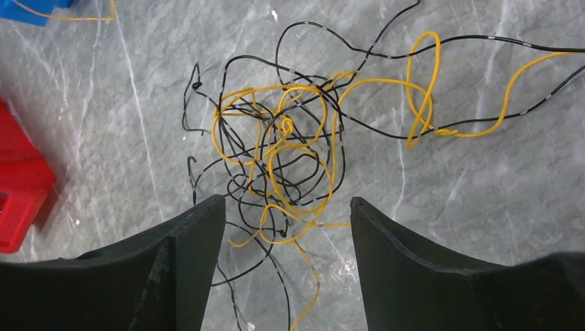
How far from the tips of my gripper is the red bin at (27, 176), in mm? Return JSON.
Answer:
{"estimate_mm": 339}
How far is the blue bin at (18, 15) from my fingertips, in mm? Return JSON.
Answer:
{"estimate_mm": 300}
